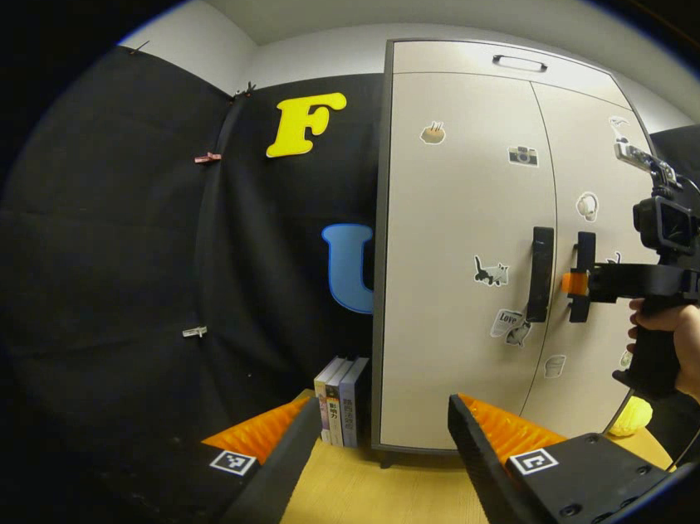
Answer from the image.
- How much more distant than the spot at (495, 465) is the spot at (392, 384)?
- In this image, the spot at (392, 384) is behind the spot at (495, 465) by roughly 34.0 centimetres.
- Which lies at a shorter distance from the camera: the spot at (540, 153) or the spot at (192, 184)?
- From the camera's viewpoint, the closer of the spot at (540, 153) and the spot at (192, 184) is the spot at (540, 153).
- Camera-to-spot at (245, 199) range?
- The spot at (245, 199) appears at a camera distance of 86.1 centimetres.
- is the camera less than 200 centimetres away from the spot at (359, 319)
Write 1 for yes and 0 for no.
- 1
- Estimate the camera's range to the spot at (255, 163).
- Relative to the camera, the spot at (255, 163) sits at a depth of 88.1 centimetres.
- In the actual world, the spot at (192, 184) is how far from the spot at (495, 465)?
- The distance from the spot at (192, 184) to the spot at (495, 465) is 106.3 centimetres.
